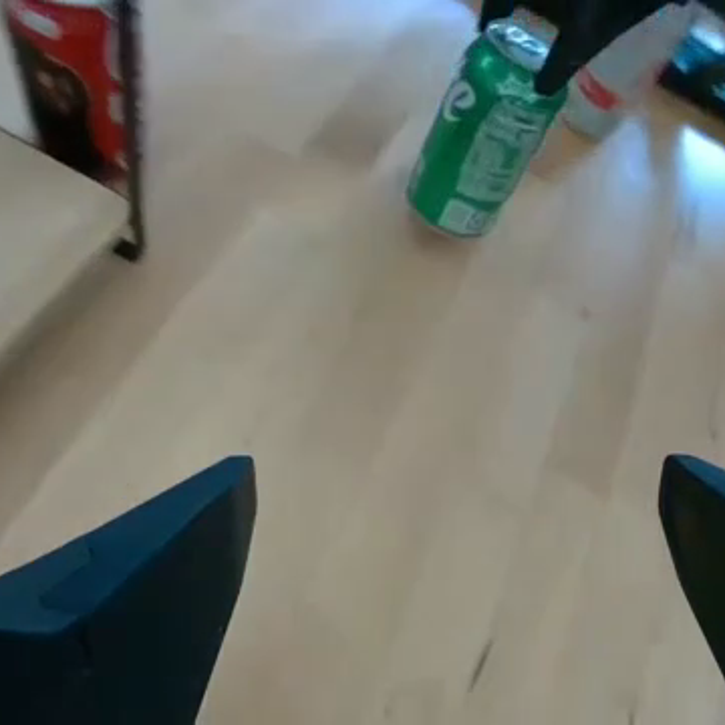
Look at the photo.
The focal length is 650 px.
Is the gripper lined up with the green aluminium Sprite can at pixel (494,119) to within 0.047m? Reply YES or NO.
Answer: NO.
Along the line the hand is pointing, how far ahead of the fingertips does the green aluminium Sprite can at pixel (494,119) lie (metres)? No need to be exact.
Answer: 0.30
